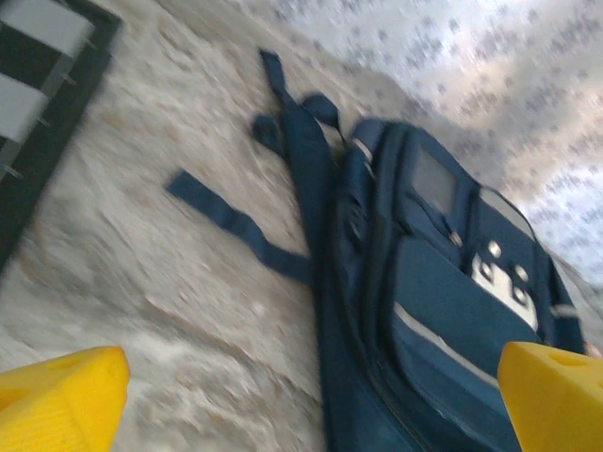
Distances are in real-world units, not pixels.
direct distance the point at (453, 29)–the point at (539, 50) ... 111 mm
the loose strap @ (236, 226) camera range ... 313 mm
pixel of the checkerboard ... (38, 85)
